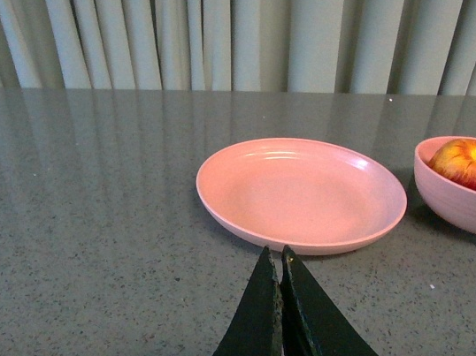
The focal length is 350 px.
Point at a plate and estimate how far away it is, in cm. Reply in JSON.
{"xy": [315, 197], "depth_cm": 35.4}
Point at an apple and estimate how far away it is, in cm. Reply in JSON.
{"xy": [472, 162], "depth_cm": 30.1}
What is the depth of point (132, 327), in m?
0.223
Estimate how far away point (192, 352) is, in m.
0.209
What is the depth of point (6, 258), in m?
0.276
